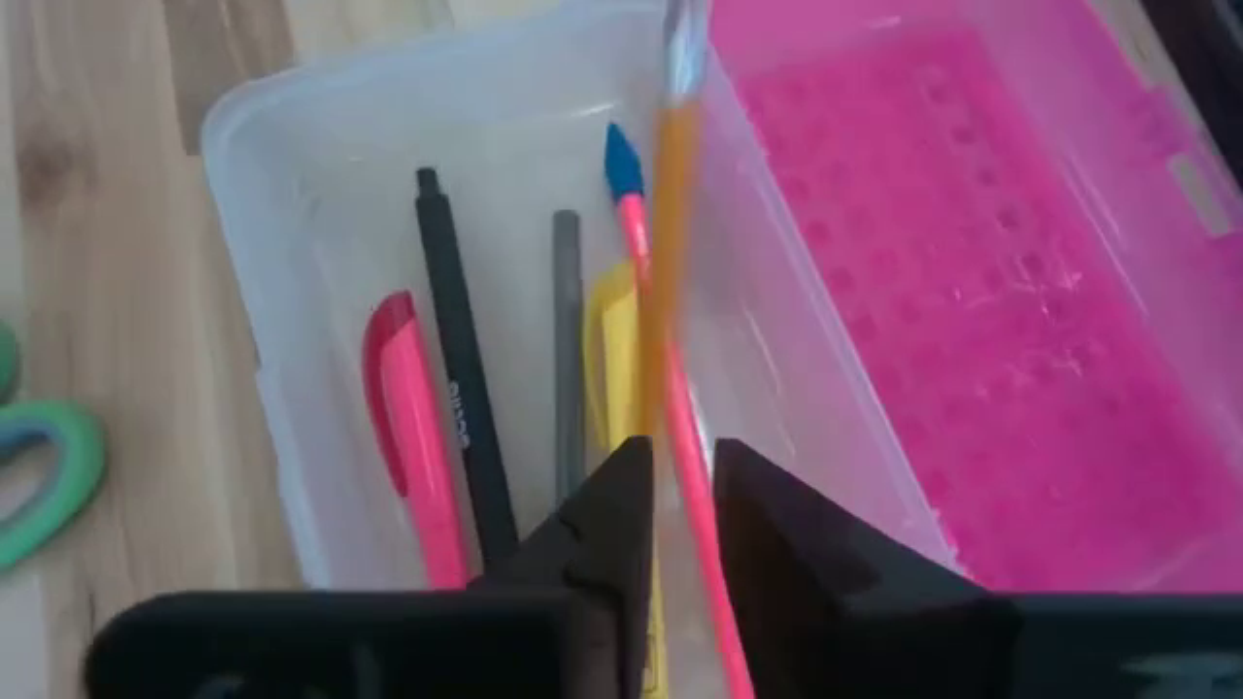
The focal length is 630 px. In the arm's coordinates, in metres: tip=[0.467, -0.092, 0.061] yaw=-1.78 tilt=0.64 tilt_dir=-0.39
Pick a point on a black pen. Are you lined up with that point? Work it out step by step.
Black pen: at (457, 350)
Spot straight below the gripper: (628, 489)
Gap right in the image ≈ -0.047 m
Gap up in the image ≈ 0.034 m
Image right, in the arm's axes = (cos(yaw), sin(yaw)) = (cos(-1.78), sin(-1.78)) = (-0.208, -0.978)
Image up, in the arm's axes = (-sin(yaw), cos(yaw)) = (0.978, -0.208)
Move = gap right × image right + gap up × image up = -0.047 × (-0.208, -0.978) + 0.034 × (0.978, -0.208) = (0.043, 0.039) m
Goal = tip + move = (0.467, -0.092) + (0.043, 0.039) = (0.510, -0.053) m
Length of the move = √(0.043² + 0.039²) = 0.058 m
Lined up (within 0.02 m)? 0.058 ≥ 0.02, so no
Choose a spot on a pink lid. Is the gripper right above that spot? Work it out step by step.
Pink lid: at (972, 292)
Spot straight below the gripper: (628, 489)
Gap right in the image ≈ 0.111 m
Gap up in the image ≈ 0.063 m
Image right, in the arm's axes = (cos(yaw), sin(yaw)) = (cos(-1.78), sin(-1.78)) = (-0.208, -0.978)
Image up, in the arm's axes = (-sin(yaw), cos(yaw)) = (0.978, -0.208)
Move = gap right × image right + gap up × image up = 0.111 × (-0.208, -0.978) + 0.063 × (0.978, -0.208) = (0.039, -0.122) m
Goal = tip + move = (0.467, -0.092) + (0.039, -0.122) = (0.506, -0.214) m
Length of the move = √(0.039² + (-0.122)²) = 0.128 m
Lined up (within 0.02 m)? 0.128 ≥ 0.02, so no
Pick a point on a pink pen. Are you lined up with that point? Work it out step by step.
Pink pen: at (406, 447)
Spot straight below the gripper: (628, 489)
Gap right in the image ≈ -0.058 m
Gap up in the image ≈ 0.008 m
Image right, in the arm's axes = (cos(yaw), sin(yaw)) = (cos(-1.78), sin(-1.78)) = (-0.208, -0.978)
Image up, in the arm's axes = (-sin(yaw), cos(yaw)) = (0.978, -0.208)
Move = gap right × image right + gap up × image up = -0.058 × (-0.208, -0.978) + 0.008 × (0.978, -0.208) = (0.020, 0.055) m
Goal = tip + move = (0.467, -0.092) + (0.020, 0.055) = (0.487, -0.037) m
Length of the move = √(0.020² + 0.055²) = 0.059 m
Lined up (within 0.02 m)? 0.059 ≥ 0.02, so no
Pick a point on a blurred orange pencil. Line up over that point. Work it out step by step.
Blurred orange pencil: at (676, 214)
Spot straight below the gripper: (628, 489)
Gap right in the image ≈ 0.013 m
Gap up in the image ≈ 0.079 m
Image right, in the arm's axes = (cos(yaw), sin(yaw)) = (cos(-1.78), sin(-1.78)) = (-0.208, -0.978)
Image up, in the arm's axes = (-sin(yaw), cos(yaw)) = (0.978, -0.208)
Move = gap right × image right + gap up × image up = 0.013 × (-0.208, -0.978) + 0.079 × (0.978, -0.208) = (0.075, -0.029) m
Goal = tip + move = (0.467, -0.092) + (0.075, -0.029) = (0.542, -0.121) m
Length of the move = √(0.075² + (-0.029)²) = 0.080 m
Lined up before moving (within 0.02 m)? 0.080 ≥ 0.02, so no
